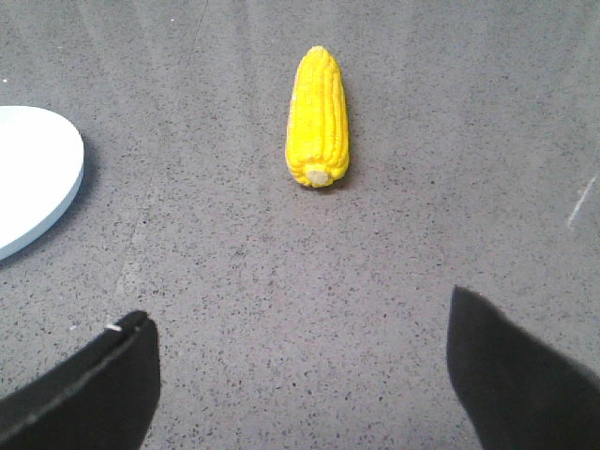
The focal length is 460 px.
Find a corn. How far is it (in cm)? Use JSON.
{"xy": [317, 157], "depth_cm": 34.9}
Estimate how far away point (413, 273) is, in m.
0.325
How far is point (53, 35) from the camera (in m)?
0.552
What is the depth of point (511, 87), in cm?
46.0
